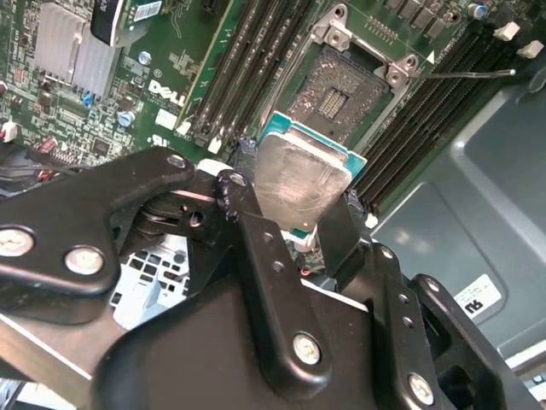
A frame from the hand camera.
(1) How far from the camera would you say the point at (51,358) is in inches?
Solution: 2.1 inches
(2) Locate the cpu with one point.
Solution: (300,181)
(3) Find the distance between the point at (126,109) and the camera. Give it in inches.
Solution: 9.2 inches
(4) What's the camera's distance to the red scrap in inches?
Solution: red scrap not found
